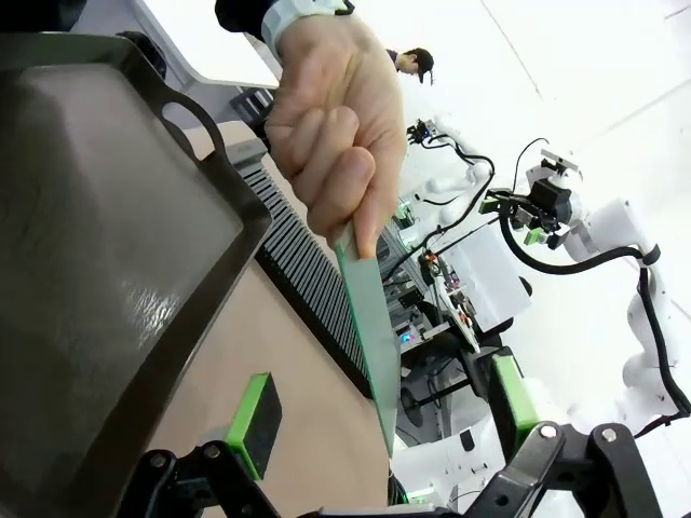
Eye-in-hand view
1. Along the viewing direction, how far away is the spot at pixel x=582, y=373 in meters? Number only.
3.05
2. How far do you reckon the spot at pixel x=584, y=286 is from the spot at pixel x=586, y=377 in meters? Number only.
1.06
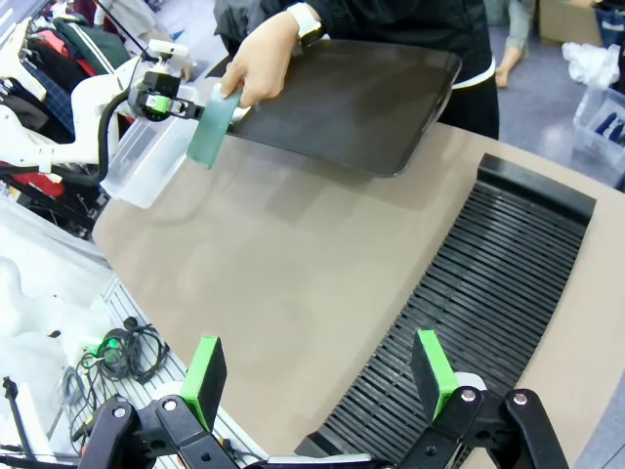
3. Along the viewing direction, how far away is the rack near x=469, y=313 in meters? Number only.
0.40
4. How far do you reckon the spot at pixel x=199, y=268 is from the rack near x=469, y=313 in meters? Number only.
0.49
